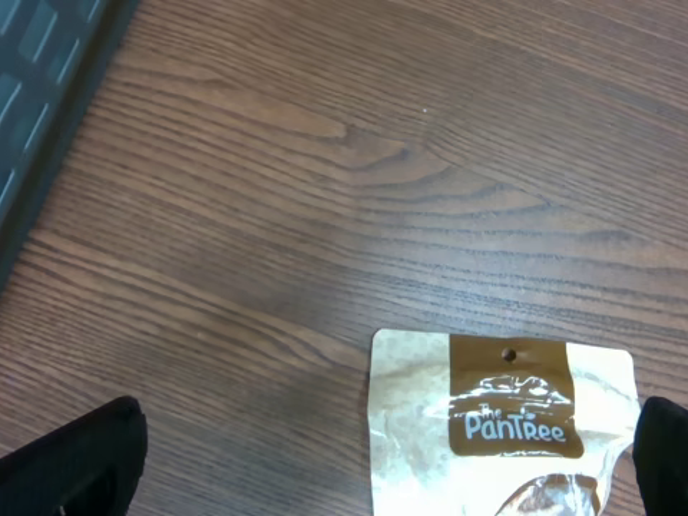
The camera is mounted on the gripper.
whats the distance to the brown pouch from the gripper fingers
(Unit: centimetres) 17.1 cm
